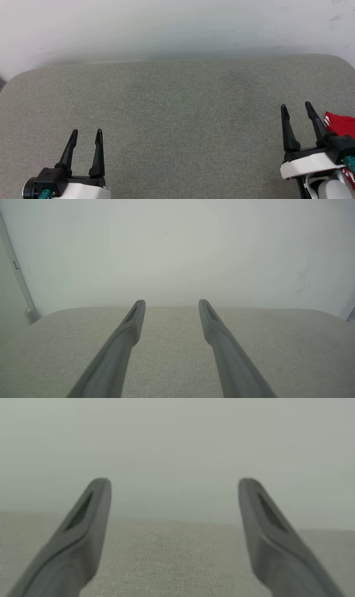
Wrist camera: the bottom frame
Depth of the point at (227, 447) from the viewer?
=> 61.6 centimetres
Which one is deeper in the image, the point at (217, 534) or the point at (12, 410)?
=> the point at (12, 410)
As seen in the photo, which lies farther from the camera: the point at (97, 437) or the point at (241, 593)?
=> the point at (97, 437)
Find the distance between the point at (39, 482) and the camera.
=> 68.3 centimetres
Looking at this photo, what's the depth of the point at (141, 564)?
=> 38.3 centimetres
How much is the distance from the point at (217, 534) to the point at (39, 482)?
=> 42.7 centimetres
